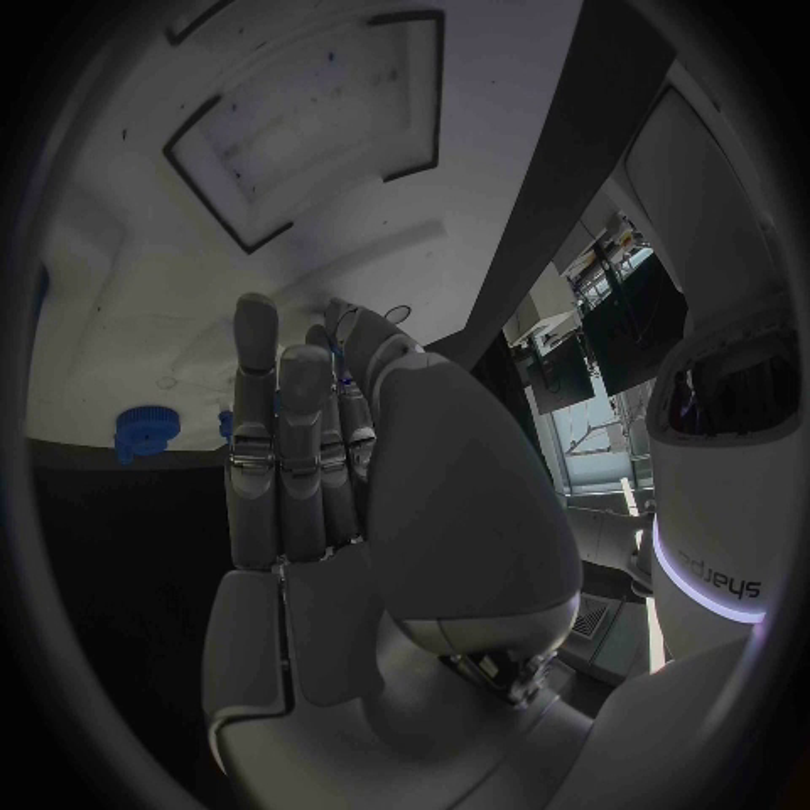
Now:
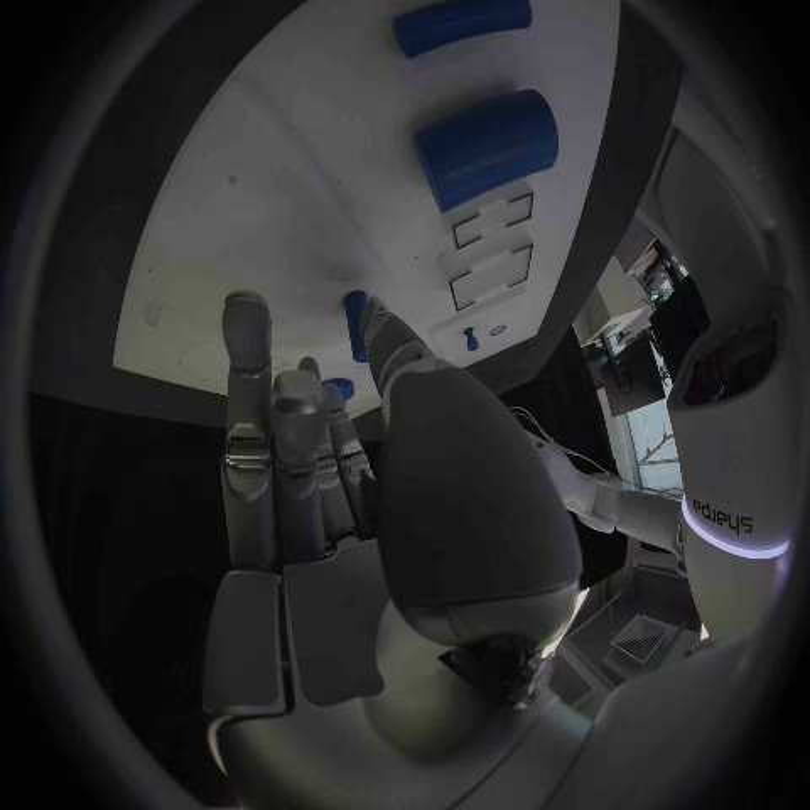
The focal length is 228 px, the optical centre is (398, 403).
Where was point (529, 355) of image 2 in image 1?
[453, 356]
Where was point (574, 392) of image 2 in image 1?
[502, 392]
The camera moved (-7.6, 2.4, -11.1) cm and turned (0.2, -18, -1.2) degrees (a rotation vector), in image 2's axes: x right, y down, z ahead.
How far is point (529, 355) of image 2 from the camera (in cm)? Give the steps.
Match in image 1: (453, 356)
Lens distortion: too large to triangulate
Estimated depth ≈ 43.6 cm
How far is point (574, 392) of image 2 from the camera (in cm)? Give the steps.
Match in image 1: (502, 392)
Lens distortion: too large to triangulate
Estimated depth ≈ 120.4 cm
